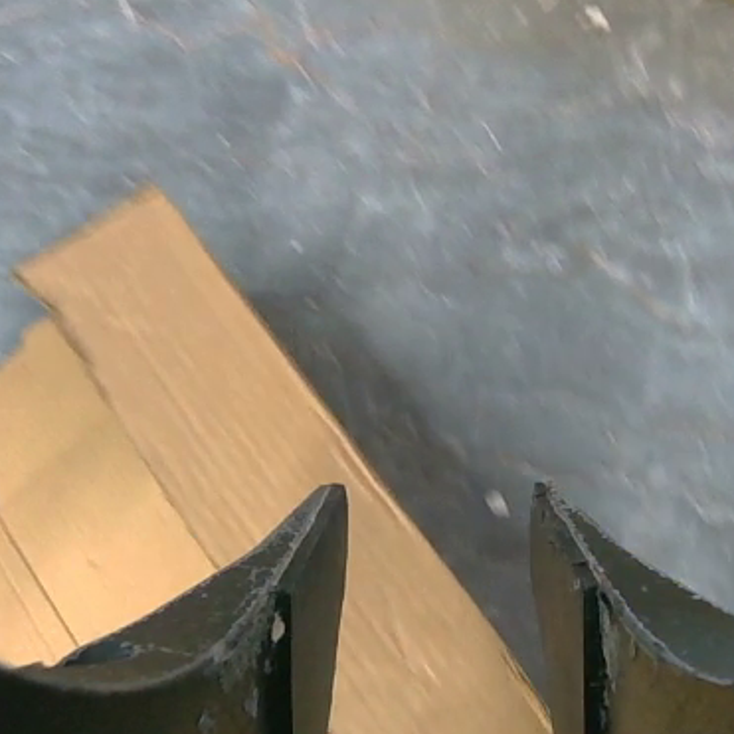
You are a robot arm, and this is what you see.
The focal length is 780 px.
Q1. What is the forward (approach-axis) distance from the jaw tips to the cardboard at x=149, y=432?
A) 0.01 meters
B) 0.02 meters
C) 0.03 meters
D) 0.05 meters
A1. D

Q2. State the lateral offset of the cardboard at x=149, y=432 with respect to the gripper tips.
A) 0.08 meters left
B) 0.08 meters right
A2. A

